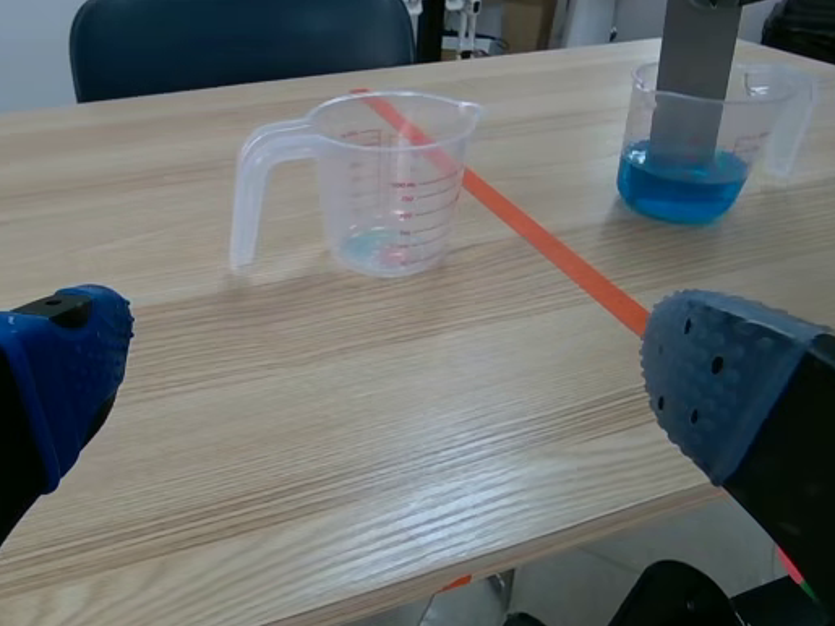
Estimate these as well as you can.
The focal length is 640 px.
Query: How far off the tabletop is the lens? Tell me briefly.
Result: The lens's height over the tabletop is 202 mm.
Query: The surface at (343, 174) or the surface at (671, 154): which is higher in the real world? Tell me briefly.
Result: Of the surface at (343, 174) and the surface at (671, 154), the surface at (343, 174) is higher.
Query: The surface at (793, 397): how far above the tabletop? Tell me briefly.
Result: The surface at (793, 397) is 147 mm above the tabletop.
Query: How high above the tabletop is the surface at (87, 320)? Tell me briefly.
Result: The surface at (87, 320) is 145 mm above the tabletop.
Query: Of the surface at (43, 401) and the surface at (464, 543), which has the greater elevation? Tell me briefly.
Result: The one that's higher is the surface at (43, 401).
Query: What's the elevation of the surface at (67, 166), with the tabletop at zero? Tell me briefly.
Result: Relative to the tabletop, the height of the surface at (67, 166) is 0 mm.
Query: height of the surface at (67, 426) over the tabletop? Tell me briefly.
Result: Measured up from the tabletop, the surface at (67, 426) is at 134 mm.
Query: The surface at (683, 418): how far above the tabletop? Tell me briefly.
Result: Measured up from the tabletop, the surface at (683, 418) is at 132 mm.
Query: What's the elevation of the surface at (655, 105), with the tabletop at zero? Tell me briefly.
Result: Measured up from the tabletop, the surface at (655, 105) is at 77 mm.
